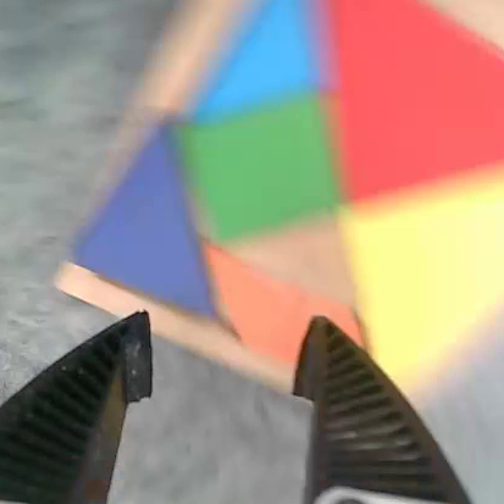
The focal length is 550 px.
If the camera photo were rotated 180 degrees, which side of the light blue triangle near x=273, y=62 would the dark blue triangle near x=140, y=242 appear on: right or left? right
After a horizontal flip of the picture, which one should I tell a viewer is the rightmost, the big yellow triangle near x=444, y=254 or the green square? the green square
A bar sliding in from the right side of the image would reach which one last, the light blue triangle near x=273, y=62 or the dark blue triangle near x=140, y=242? the dark blue triangle
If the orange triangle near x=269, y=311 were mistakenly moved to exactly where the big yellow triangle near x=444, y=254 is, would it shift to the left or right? right
